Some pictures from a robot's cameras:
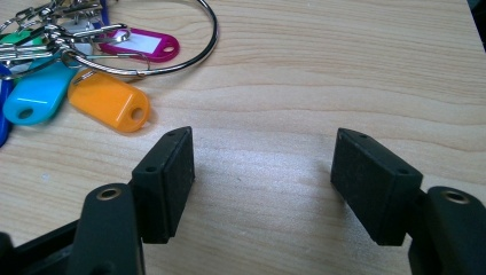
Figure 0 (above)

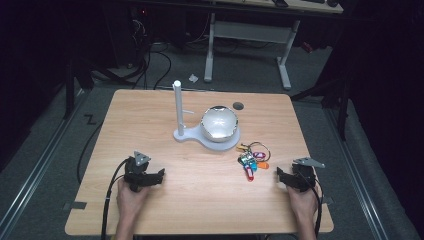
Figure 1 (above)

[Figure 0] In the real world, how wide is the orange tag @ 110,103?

2.2 cm

